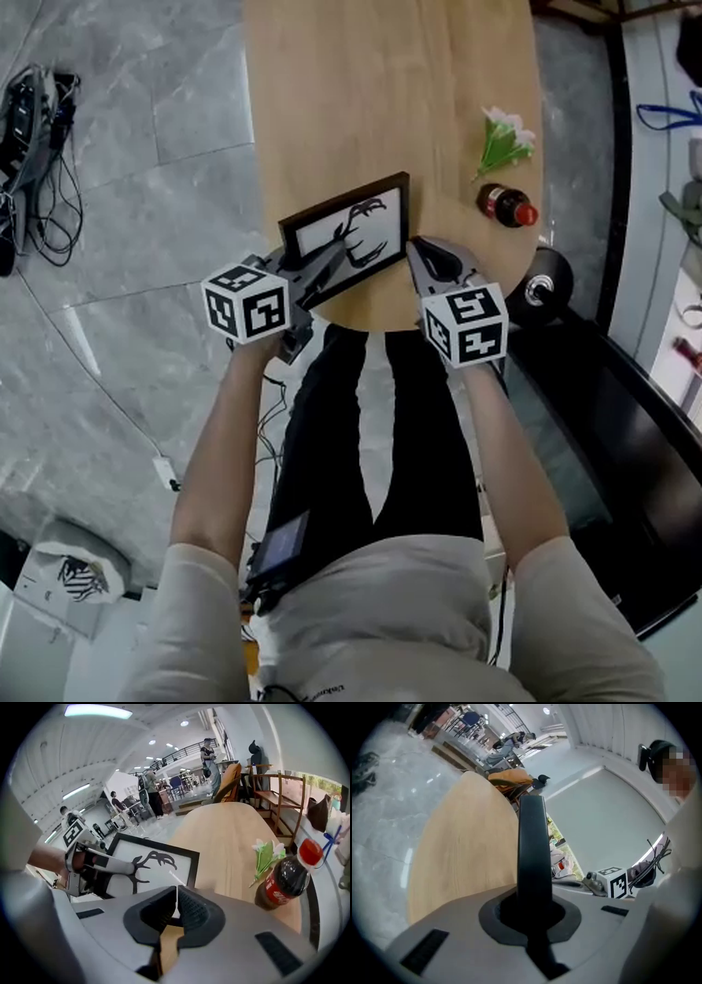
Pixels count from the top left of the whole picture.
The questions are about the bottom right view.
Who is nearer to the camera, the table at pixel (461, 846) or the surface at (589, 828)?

The table at pixel (461, 846).

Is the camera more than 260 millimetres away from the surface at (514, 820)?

Yes.

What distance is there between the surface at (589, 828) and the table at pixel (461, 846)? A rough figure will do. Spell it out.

One thousand four hundred sixty-seven millimetres.

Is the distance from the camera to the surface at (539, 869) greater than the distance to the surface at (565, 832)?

No.

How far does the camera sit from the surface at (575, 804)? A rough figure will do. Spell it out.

One thousand two hundred eighty-six millimetres.

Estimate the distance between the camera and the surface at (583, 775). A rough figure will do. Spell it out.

One thousand two hundred eighty millimetres.

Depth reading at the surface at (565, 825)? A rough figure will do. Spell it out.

One thousand two hundred eighty-five millimetres.

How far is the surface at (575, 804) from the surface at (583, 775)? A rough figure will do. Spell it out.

Eight hundred thirteen millimetres.

